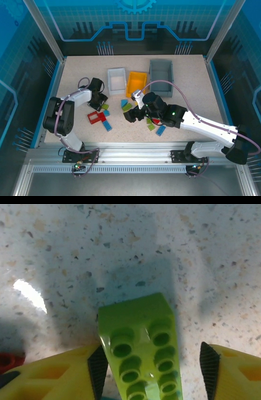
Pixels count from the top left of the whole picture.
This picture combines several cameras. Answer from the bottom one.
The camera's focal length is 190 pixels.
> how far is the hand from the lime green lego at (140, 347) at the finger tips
1.8 cm
